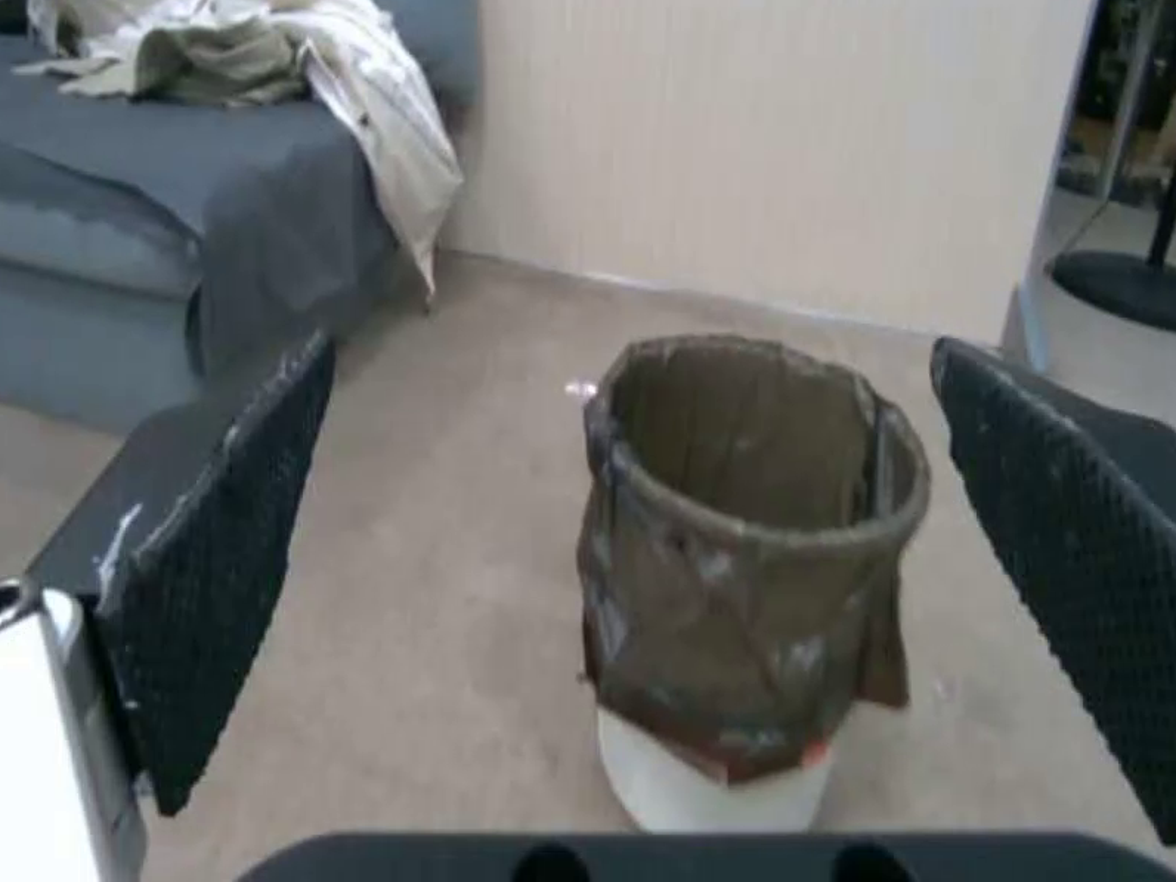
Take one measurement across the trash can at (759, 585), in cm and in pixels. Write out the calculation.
True size ≈ 23.0 cm
Endpoints: (580, 577), (900, 592)
Size in pixels = √((900 - 580)² + (592 - 577)²) = 320 px
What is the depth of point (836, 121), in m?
1.355
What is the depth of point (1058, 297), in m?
1.703
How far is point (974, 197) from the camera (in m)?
1.351
